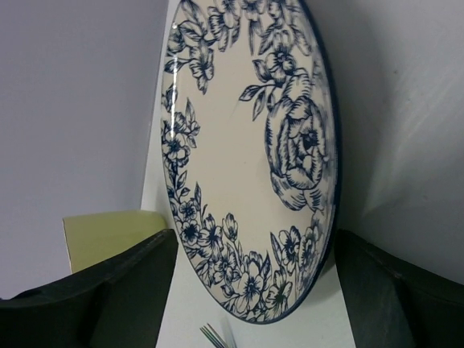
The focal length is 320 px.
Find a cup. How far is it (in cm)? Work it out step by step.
Position in the image: (105, 233)
Edge pixels: (67, 245), (161, 230)
Apparent size = √((161 − 67)² + (245 − 230)²) = 95 px
Physical size ≈ 10.2 cm
Distance from the camera = focal length × physical size / apparent size = 320 × 10.2 / 95 = 34.4 cm
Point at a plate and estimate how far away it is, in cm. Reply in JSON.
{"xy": [241, 120], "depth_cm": 21.7}
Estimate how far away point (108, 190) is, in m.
0.528
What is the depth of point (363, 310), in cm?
10.8
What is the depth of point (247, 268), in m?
0.221
